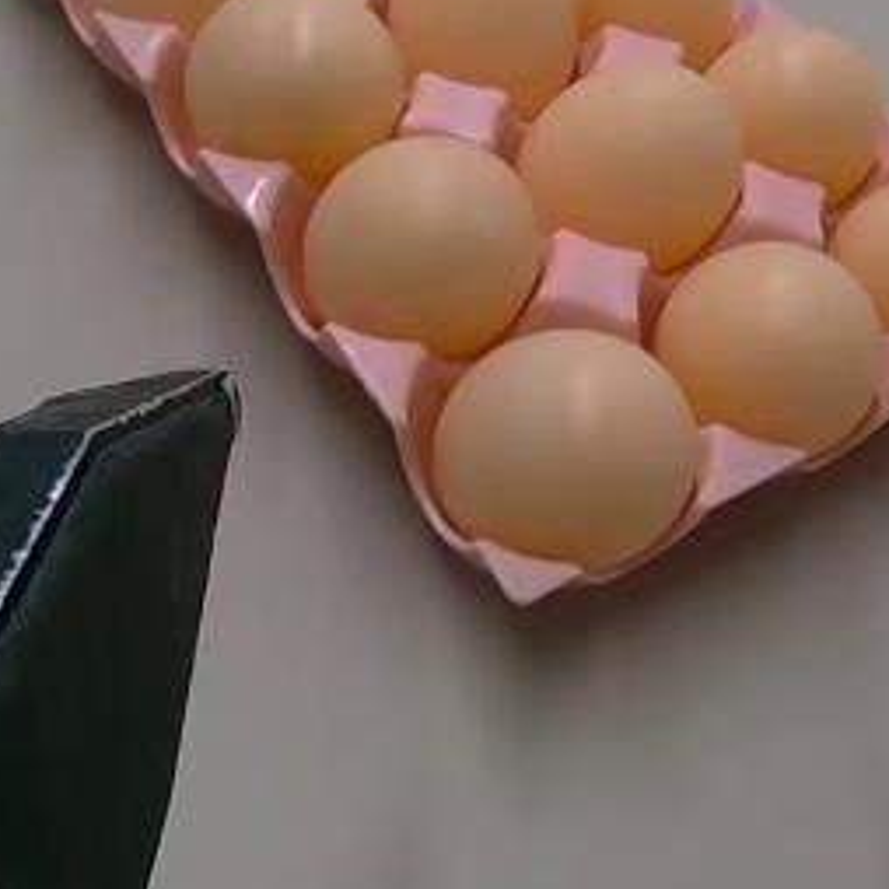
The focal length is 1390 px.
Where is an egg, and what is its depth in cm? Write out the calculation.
Pixel: (568, 446)
Edges: (442, 413), (693, 476)
Size in pixels = √((693 - 442)² + (476 - 413)²) = 259 px
Real size ≈ 4.1 cm
Depth = focal length · real size / size in pixels = 1390 · 4.1 / 259 = 22.0 cm
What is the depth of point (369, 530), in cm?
24.6
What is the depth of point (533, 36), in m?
0.274
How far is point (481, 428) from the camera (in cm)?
21.6
